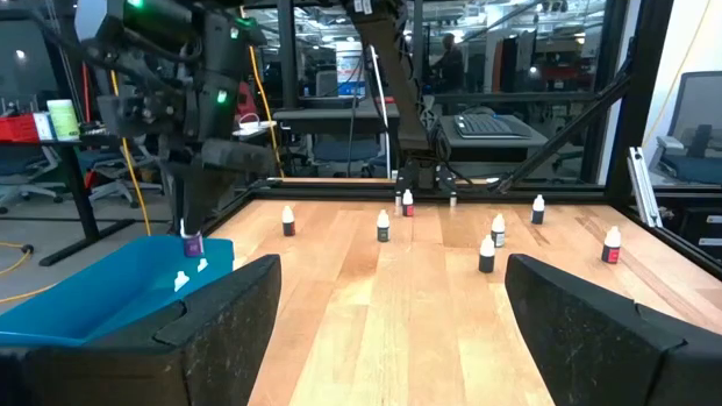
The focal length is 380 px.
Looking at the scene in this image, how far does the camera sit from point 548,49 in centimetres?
272.3

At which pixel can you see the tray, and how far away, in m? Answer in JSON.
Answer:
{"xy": [92, 300], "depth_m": 0.388}

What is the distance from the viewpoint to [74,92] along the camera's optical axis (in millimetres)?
3256

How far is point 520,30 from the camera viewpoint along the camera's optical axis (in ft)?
8.848

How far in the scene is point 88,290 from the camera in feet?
1.261

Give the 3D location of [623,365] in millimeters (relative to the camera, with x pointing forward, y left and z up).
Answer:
(64, -46, -28)

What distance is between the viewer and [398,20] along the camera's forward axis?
0.549 meters

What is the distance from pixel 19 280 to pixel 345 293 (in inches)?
93.18

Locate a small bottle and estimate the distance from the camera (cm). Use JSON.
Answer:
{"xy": [194, 243], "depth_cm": 39.0}

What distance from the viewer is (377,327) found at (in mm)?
386

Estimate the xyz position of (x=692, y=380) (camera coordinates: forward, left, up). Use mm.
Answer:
(52, -47, -25)

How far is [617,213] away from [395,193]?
0.403 metres

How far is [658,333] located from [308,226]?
60.8 centimetres

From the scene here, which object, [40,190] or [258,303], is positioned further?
[40,190]

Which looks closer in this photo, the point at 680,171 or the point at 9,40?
the point at 680,171

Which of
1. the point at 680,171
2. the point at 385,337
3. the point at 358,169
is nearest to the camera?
the point at 385,337

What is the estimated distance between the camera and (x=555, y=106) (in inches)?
95.25

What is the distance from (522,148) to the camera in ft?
3.426

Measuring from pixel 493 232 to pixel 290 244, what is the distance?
12.06 inches
